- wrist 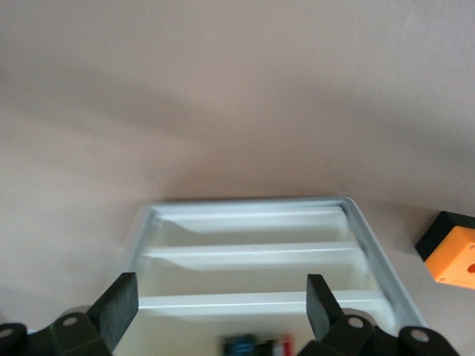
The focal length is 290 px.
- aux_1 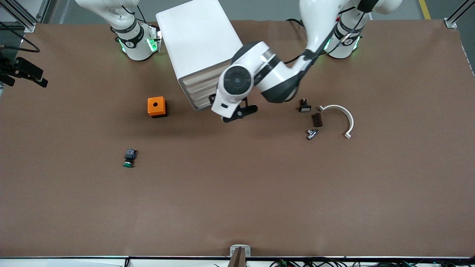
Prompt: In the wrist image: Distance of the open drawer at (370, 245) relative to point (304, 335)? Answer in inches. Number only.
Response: 4.9

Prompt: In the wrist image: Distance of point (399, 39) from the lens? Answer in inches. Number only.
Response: 11.4

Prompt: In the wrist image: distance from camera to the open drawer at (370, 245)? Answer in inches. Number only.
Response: 12.7

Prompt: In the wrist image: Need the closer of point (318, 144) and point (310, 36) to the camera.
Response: point (310, 36)

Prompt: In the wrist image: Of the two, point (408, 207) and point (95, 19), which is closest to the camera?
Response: point (95, 19)

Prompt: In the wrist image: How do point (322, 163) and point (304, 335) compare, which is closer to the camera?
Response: point (304, 335)

